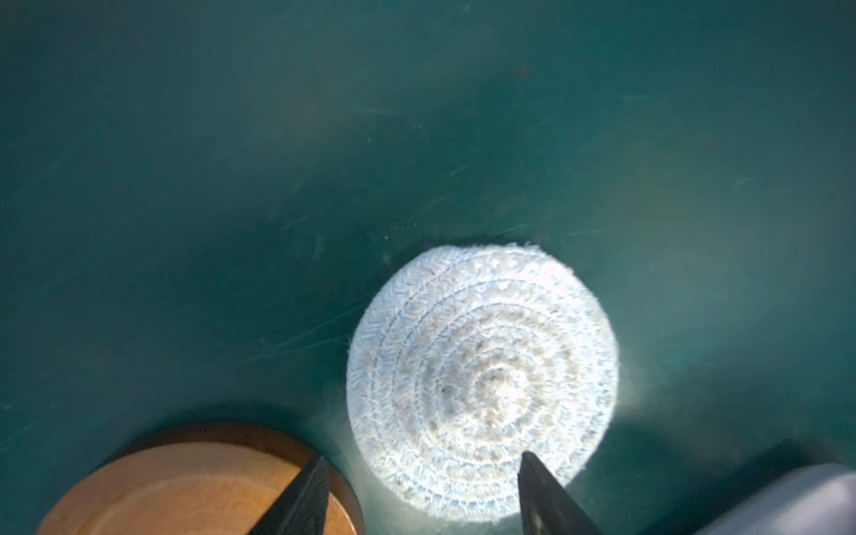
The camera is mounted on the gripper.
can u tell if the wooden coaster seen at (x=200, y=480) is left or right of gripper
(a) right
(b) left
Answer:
(b) left
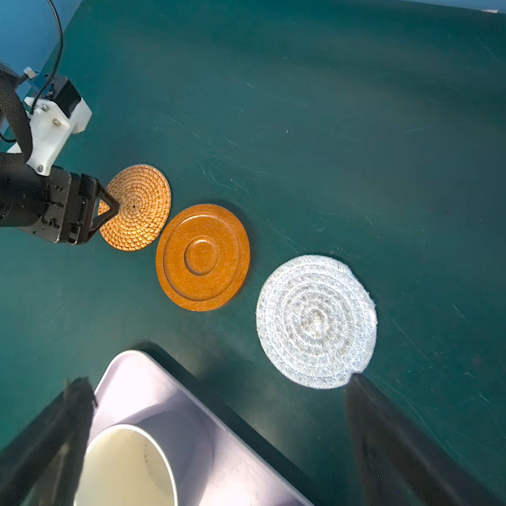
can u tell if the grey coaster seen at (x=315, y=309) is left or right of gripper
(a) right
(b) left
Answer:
(a) right
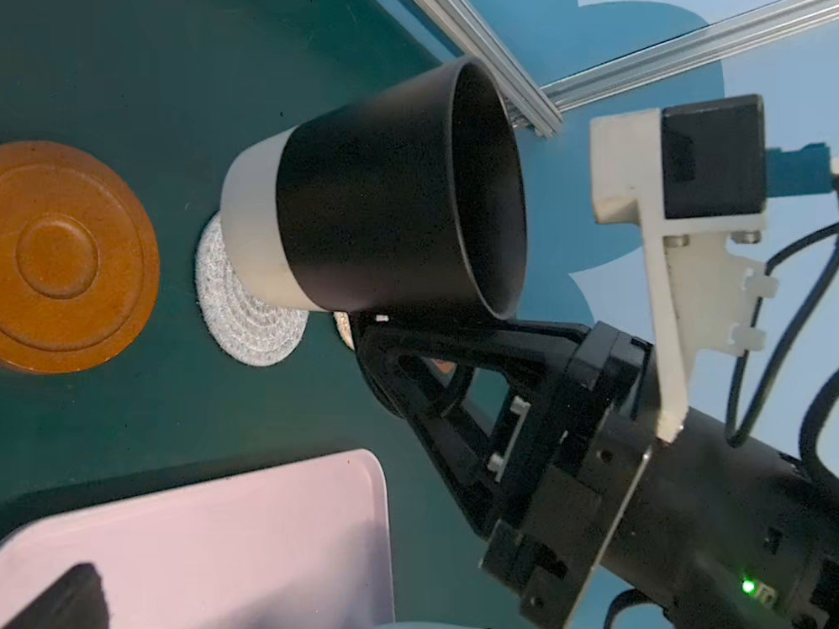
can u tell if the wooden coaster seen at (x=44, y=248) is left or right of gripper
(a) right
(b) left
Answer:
(b) left
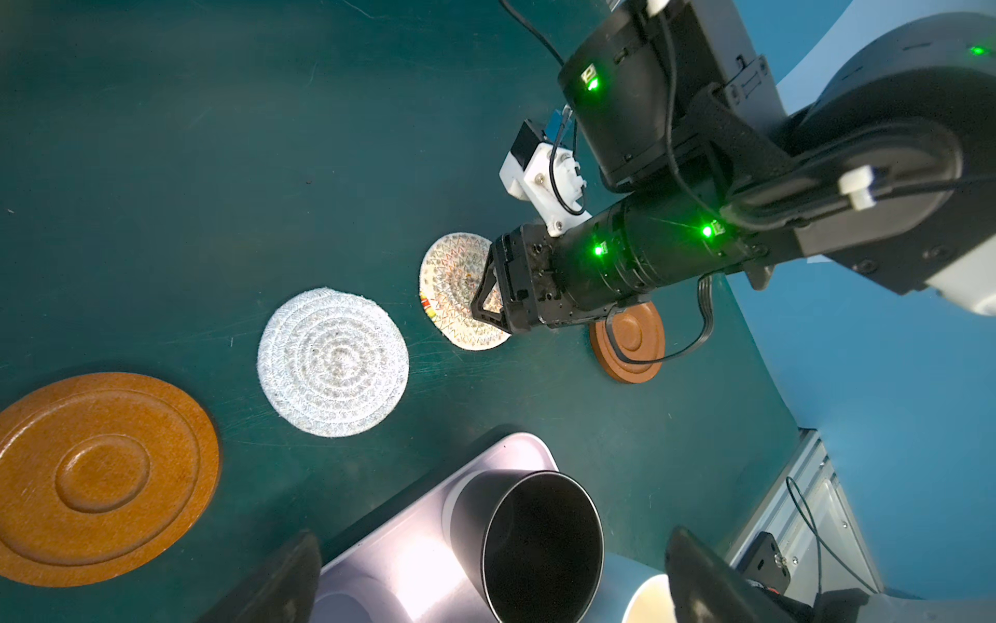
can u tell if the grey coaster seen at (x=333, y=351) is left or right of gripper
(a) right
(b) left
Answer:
(b) left
